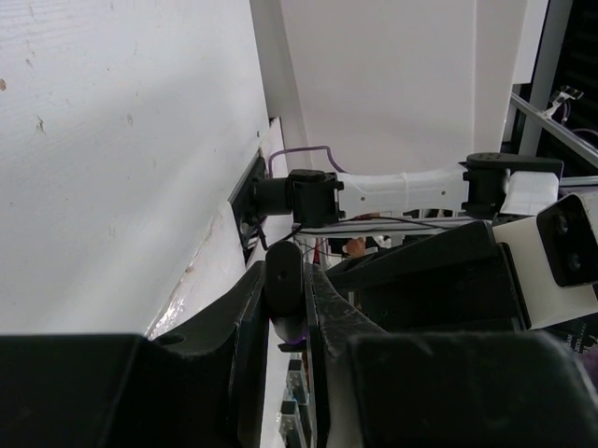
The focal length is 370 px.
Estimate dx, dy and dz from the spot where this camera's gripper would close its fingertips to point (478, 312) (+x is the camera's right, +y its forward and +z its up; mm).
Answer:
(102, 47, -29)

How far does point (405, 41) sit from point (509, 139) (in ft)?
12.246

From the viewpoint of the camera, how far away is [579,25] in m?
3.334

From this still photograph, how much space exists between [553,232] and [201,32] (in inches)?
16.82

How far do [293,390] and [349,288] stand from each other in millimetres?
749

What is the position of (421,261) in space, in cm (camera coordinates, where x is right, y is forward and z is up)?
(6.7, 20.3, -1.8)

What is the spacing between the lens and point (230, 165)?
1.731ft

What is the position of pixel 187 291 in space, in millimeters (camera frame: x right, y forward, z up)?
(-120, 382, -65)

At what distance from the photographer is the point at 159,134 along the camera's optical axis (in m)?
0.339

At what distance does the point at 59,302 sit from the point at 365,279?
185mm

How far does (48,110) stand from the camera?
216mm

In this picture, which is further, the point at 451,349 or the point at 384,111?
the point at 384,111

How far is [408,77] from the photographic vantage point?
0.827 metres

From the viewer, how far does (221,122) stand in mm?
498

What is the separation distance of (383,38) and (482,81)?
26.9cm

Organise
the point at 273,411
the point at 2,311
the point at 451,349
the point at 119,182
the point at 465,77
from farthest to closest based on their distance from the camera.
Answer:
the point at 465,77 → the point at 273,411 → the point at 119,182 → the point at 2,311 → the point at 451,349

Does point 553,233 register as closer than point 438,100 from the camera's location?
Yes

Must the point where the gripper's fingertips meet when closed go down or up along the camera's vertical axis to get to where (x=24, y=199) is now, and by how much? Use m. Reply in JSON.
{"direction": "up", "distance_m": 0.033}

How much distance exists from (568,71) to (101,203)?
4455 mm

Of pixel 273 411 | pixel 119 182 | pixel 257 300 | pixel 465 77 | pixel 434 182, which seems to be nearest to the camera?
pixel 257 300

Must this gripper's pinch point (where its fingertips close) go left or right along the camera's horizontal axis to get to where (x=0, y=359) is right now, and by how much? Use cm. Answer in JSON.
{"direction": "left", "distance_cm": 2.2}

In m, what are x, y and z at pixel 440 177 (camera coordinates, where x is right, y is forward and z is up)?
(0.204, 0.535, 0.076)

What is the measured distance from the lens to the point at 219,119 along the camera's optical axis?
48.7 centimetres

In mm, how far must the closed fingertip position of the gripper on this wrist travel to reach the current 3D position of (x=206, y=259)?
301

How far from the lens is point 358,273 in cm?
20.7

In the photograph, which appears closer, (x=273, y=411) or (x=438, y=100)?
(x=273, y=411)

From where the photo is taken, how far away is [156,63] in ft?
1.105
